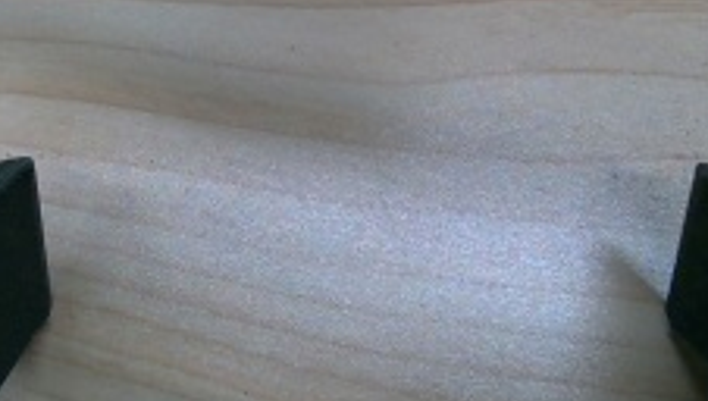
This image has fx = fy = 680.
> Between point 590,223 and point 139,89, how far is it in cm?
9.4 cm
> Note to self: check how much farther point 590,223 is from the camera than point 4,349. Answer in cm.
5.2 cm
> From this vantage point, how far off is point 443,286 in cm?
12.8 cm
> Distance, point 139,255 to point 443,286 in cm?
5.6 cm
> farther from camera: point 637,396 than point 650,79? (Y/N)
N
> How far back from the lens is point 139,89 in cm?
13.8 cm
